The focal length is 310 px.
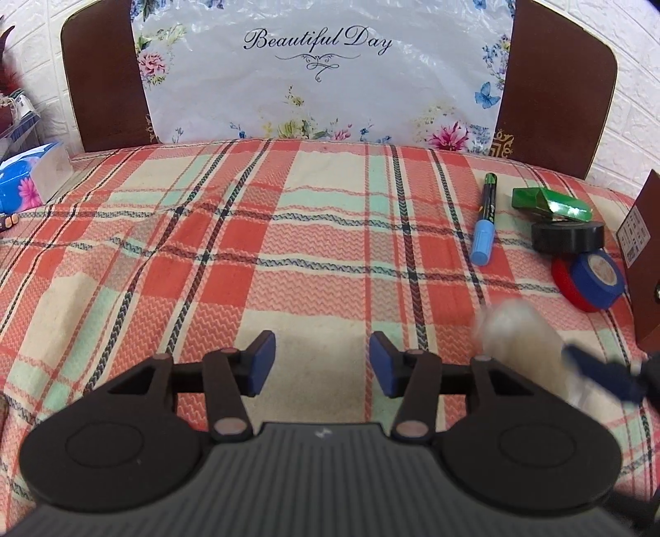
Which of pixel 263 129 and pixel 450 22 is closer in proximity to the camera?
pixel 450 22

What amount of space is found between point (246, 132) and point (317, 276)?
0.250 metres

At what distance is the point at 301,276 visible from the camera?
19.4cm

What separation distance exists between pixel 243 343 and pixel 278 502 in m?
0.126

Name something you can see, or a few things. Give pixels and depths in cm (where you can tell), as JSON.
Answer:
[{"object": "black tape roll", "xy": [567, 237], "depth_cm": 18.1}, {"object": "blue-capped marker", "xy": [485, 225], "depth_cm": 21.4}, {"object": "green box", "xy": [551, 203], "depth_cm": 18.9}, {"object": "blue tape roll", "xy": [597, 274]}, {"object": "tissue pack", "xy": [29, 177]}, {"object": "plaid cloth", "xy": [247, 247], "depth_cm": 21.0}]

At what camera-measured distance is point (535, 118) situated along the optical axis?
293mm

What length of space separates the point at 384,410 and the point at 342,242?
11.9 centimetres

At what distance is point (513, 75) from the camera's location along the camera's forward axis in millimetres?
261

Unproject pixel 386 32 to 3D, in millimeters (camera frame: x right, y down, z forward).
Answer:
(69, -248, 251)

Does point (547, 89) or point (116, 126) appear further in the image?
point (116, 126)

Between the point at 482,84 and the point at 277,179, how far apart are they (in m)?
0.264

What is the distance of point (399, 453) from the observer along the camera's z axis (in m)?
0.053

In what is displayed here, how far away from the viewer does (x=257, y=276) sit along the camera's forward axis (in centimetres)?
19.4

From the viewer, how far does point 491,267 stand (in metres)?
0.203

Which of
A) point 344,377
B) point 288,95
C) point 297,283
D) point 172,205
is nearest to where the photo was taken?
point 344,377

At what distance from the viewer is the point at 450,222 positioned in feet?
0.768

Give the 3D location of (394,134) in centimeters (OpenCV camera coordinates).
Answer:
(8.7, -16.0, 33.9)

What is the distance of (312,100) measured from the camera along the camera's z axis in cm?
31.5
